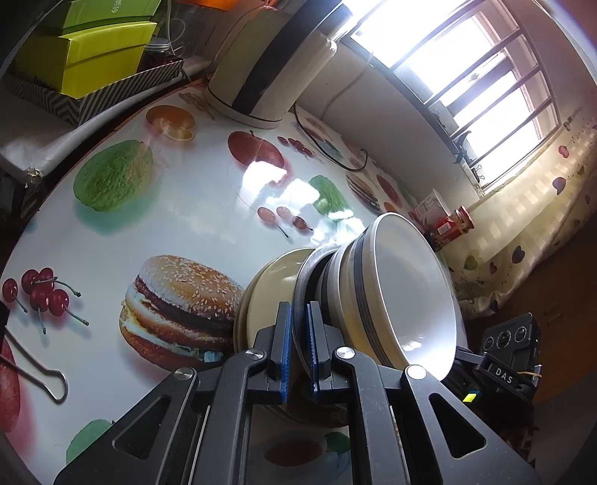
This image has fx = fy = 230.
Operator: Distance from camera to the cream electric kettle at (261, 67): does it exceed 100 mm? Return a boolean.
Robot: True
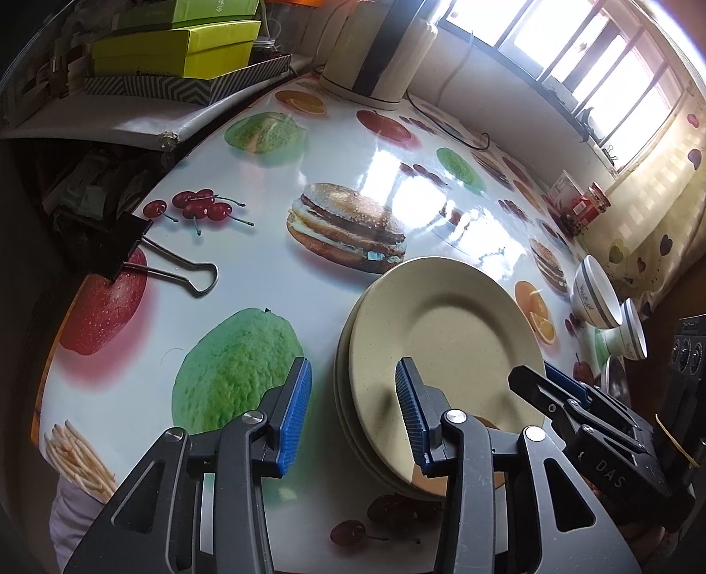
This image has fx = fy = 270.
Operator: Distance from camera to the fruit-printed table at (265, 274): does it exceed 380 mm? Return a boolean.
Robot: False
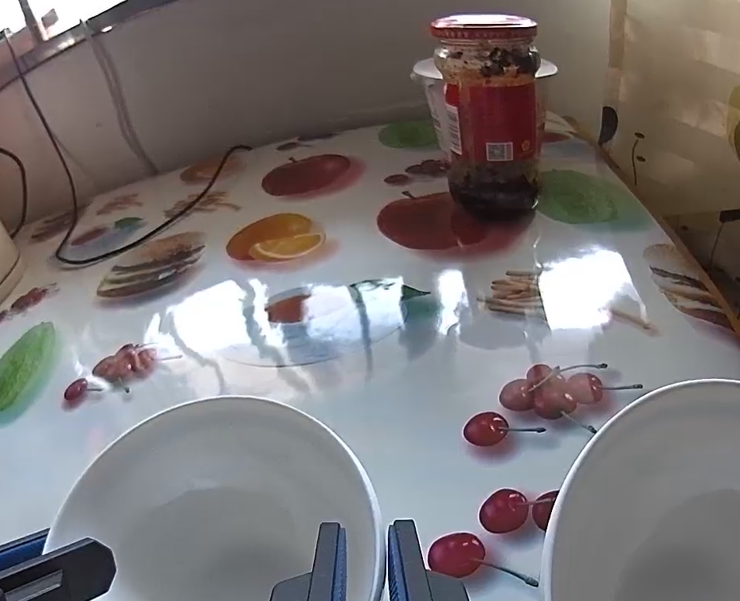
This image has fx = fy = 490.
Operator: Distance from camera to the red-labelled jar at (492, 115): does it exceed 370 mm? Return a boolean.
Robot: False
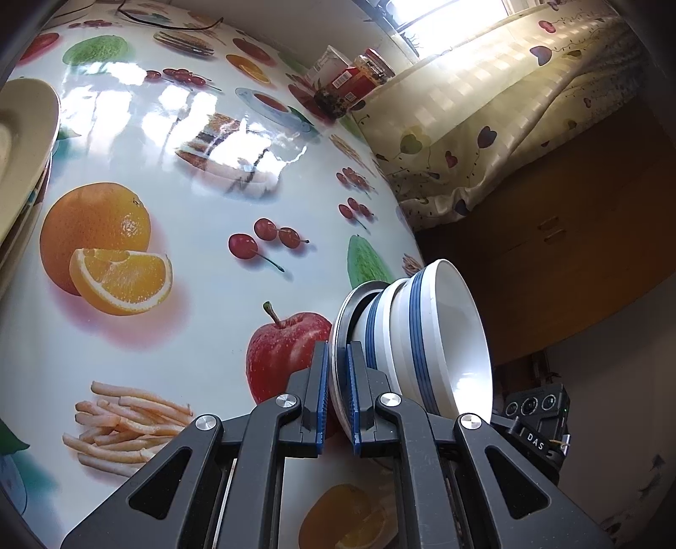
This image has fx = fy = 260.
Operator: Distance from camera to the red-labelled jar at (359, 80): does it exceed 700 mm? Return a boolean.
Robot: False
